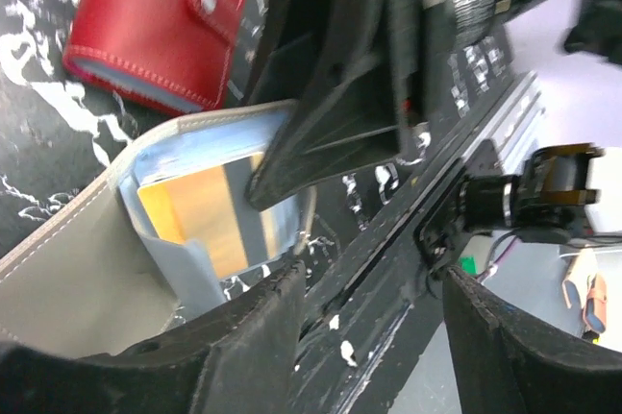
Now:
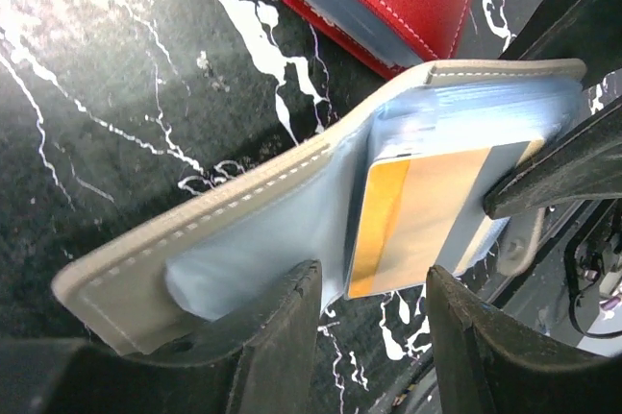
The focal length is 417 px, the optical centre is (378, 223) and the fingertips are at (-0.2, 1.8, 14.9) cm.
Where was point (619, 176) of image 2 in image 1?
[337, 162]
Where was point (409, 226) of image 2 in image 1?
[198, 225]
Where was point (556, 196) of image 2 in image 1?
[296, 185]
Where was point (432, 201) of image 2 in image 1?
[203, 206]
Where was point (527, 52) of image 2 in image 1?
[249, 100]
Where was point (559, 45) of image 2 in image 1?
[268, 93]
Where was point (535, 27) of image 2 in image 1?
[251, 84]
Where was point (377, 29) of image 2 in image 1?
[157, 91]
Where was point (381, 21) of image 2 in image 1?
[157, 87]
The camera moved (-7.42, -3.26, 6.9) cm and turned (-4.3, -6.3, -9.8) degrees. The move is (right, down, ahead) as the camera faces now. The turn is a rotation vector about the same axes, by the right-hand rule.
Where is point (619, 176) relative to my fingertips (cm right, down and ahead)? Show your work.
In image 1: (337, 162)
Lens distortion: small
Corrected for the turn = (337, 162) rotated by (4.3, 6.3, 9.8) degrees = (396, 128)
Parallax in x = 396 - 619 = -223 px
Pixels from centre = 396 - 378 = 18 px
Depth = (focal length * move right - pixels from centre * move ahead) / parallax = (417 * (-7.42) - 18 * 6.9) / (-223) = (-3094.14 - 124.2) / (-223) = -3218.34 / (-223) = 14.4 cm
Right of the camera = (x - centre x) * depth / focal length = (619 - 378) * 14.4 / 417 = 8.3 cm
Down from the camera = (y - centre y) * depth / focal length = (176 - 223) * 14.4 / 417 = -1.6 cm
Offset = (right, down, depth) - fingertips = (8.3, -1.6, 14.4) - (-0.2, 1.8, 14.9) = (8.5, -3.4, -0.5) cm
Between the fingers? no
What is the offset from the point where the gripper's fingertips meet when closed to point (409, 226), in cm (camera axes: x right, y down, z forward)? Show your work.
In image 1: (198, 225)
Lens distortion: small
Corrected for the turn = (198, 225) rotated by (4.3, 6.3, 9.8) degrees = (254, 168)
Parallax in x = 254 - 409 = -155 px
Pixels from centre = 254 - 378 = -124 px
Depth = (focal length * move right - pixels from centre * move ahead) / parallax = (417 * (-7.42) - (-124) * 6.9) / (-155) = (-3094.14 - (-855.6)) / (-155) = -2238.54 / (-155) = 14.4 cm
Right of the camera = (x - centre x) * depth / focal length = (409 - 378) * 14.4 / 417 = 1.1 cm
Down from the camera = (y - centre y) * depth / focal length = (226 - 223) * 14.4 / 417 = 0.1 cm
Offset = (right, down, depth) - fingertips = (1.1, 0.1, 14.4) - (-0.2, 1.8, 14.9) = (1.3, -1.7, -0.5) cm
Between the fingers? maybe
